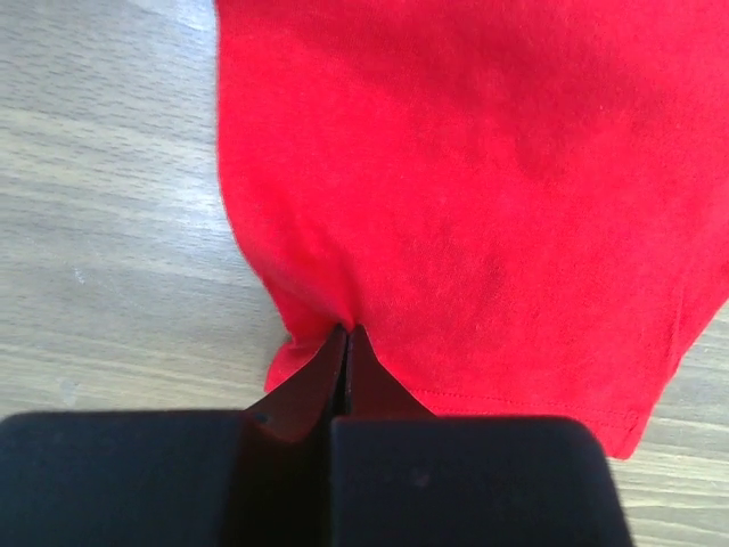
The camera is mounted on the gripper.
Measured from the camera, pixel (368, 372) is 10.0 centimetres away.
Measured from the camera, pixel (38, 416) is 3.4 centimetres away.
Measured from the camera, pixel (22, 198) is 13.0 centimetres away.
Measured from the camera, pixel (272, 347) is 15.5 centimetres away.
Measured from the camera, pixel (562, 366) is 16.4 centimetres away.
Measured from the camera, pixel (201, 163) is 12.8 centimetres away.
